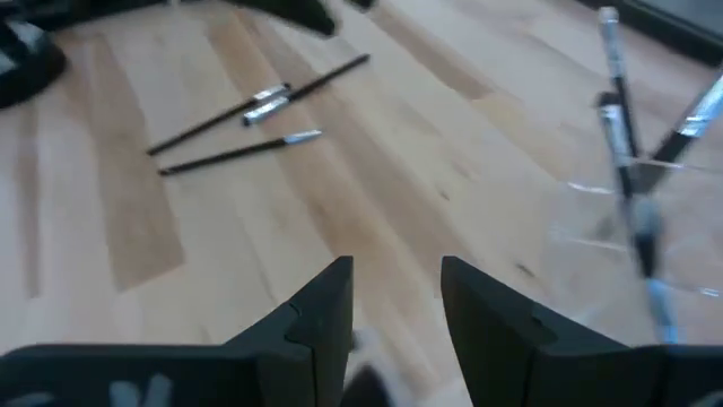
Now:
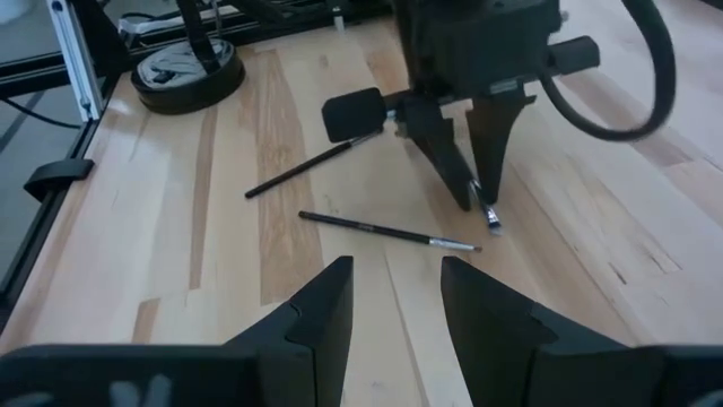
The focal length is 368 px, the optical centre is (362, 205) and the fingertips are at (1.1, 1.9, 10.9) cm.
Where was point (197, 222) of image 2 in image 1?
[28, 228]
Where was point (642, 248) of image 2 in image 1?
[456, 166]
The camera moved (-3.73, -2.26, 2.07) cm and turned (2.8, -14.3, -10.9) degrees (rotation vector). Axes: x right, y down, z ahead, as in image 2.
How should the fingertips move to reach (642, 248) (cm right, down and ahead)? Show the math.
Match in image 1: (456, 166)
Lens distortion: small
With the camera's turn undone = (456, 166) rotated by (-2.8, 14.3, 10.9) degrees = (567, 211)
Shift in x = 567 - 642 = -75 px
Pixels from centre = 567 - 362 = 205 px
Depth = (focal length × move right - pixels from centre × move ahead) / shift = (368 × (-3.73) - 205 × 2.07) / (-75) = (-1372.64 - 424.35) / (-75) = -1796.99 / (-75) = 24.0 cm
Right of the camera ≈ 18.5 cm
Down from the camera ≈ 2.8 cm
Offset = (right, down, depth) - fingertips = (18.5, 2.8, 24.0) - (1.1, 1.9, 10.9) = (17.4, 0.9, 13.1) cm
Between the fingers? no
